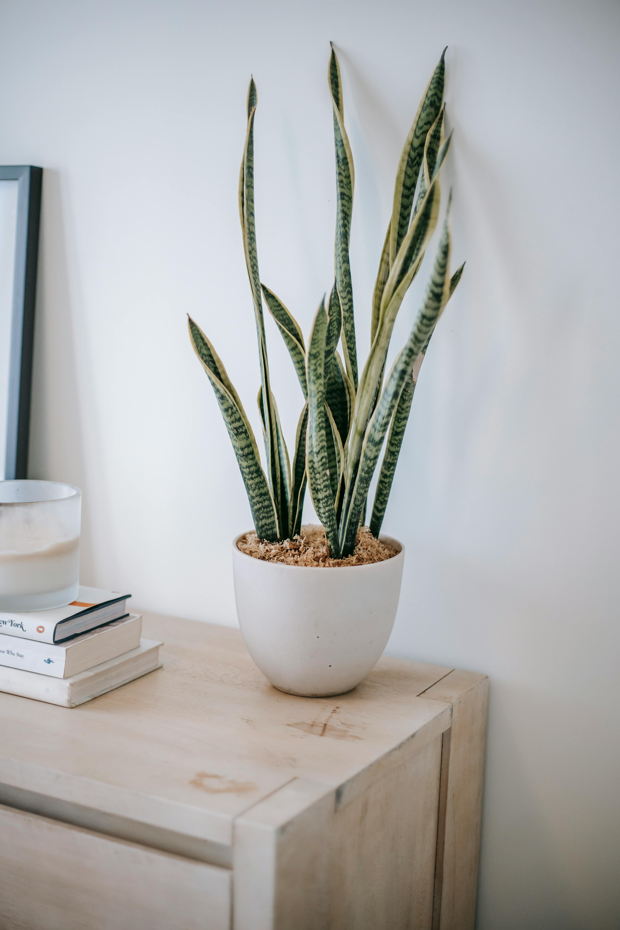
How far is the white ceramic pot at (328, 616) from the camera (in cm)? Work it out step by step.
Edges: (235, 600), (398, 600)
True size: about 17.6 cm
Size in the image = 398 - 235 = 163 px
Focal length: about 660 px
Depth = focal length * true size / size in the image = 660 * 17.6 / 163 = 71.3 cm
